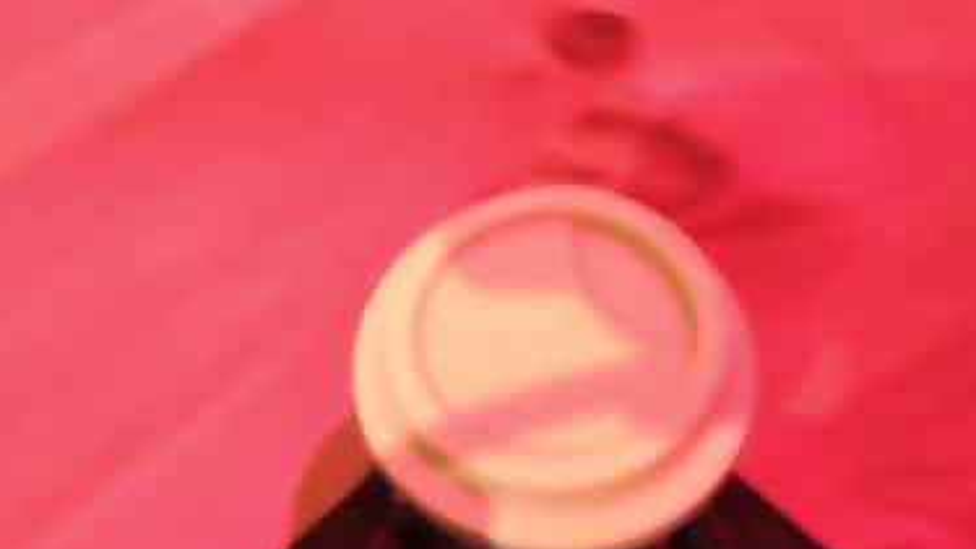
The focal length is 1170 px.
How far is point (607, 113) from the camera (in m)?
0.18
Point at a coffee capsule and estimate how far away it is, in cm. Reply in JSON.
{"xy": [555, 375], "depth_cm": 10.2}
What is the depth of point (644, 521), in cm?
9.8
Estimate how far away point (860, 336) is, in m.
0.16
